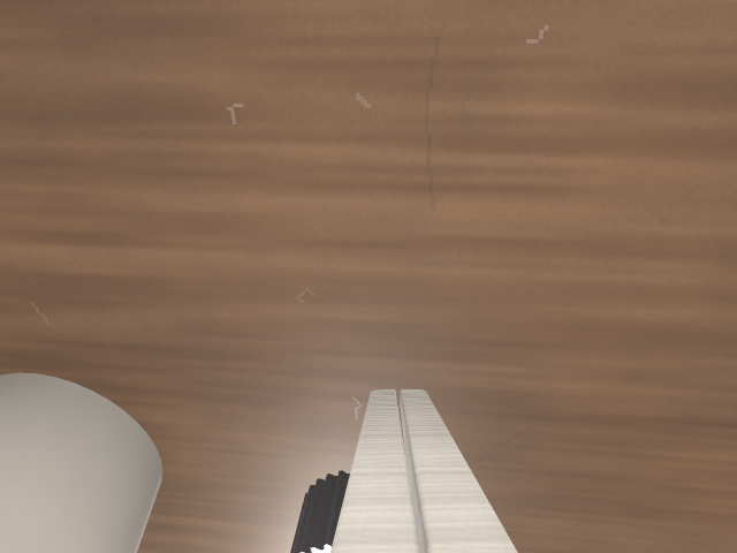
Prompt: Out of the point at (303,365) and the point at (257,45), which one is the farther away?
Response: point at (303,365)

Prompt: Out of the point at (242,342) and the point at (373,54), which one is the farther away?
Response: point at (242,342)

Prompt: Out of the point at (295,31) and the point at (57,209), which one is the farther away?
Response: point at (57,209)

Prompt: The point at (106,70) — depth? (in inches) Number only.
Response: 3.7

